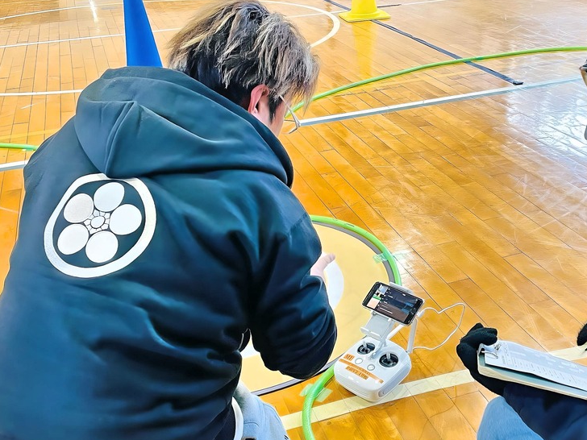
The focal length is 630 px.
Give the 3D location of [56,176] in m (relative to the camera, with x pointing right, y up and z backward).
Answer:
(-0.45, 0.08, -1.28)

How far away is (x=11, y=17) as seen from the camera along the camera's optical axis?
28.7 ft

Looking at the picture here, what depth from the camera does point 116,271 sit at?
3.72 ft

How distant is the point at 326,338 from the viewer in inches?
59.2

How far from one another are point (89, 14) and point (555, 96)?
20.6ft

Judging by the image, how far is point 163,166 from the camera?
1156 millimetres

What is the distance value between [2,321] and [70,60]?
5.73 metres

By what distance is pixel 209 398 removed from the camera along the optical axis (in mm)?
1310

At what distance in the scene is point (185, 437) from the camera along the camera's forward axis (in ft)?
4.13

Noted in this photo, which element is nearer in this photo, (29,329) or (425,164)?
(29,329)

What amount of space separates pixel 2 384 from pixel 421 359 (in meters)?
1.49

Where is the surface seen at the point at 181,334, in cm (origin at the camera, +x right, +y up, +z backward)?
(-21, -21, -119)

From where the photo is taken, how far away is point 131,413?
45.8 inches

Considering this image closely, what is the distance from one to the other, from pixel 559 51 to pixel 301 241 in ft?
16.7

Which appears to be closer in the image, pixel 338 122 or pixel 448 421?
pixel 448 421

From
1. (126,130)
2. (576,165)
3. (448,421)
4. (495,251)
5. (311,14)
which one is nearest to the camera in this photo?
(126,130)

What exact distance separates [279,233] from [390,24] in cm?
618

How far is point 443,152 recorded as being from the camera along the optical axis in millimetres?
3892

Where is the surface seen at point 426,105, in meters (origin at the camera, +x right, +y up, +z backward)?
(1.00, 0.86, -4.68)

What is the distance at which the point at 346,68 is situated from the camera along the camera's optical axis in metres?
5.58

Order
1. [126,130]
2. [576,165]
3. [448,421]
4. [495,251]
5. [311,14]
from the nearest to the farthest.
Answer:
1. [126,130]
2. [448,421]
3. [495,251]
4. [576,165]
5. [311,14]

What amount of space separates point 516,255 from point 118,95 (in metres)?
2.09

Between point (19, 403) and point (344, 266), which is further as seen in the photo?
point (344, 266)
